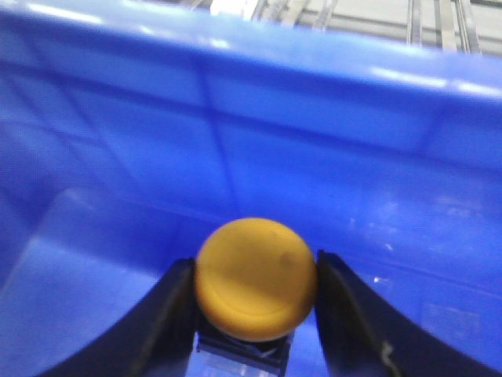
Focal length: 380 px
the yellow button grip opening (millimeters): 33
deeper object, the blue crate vs the yellow button: blue crate
point-to-point distance the yellow button @ x=256, y=275–the blue crate @ x=159, y=123 (millimeters): 75
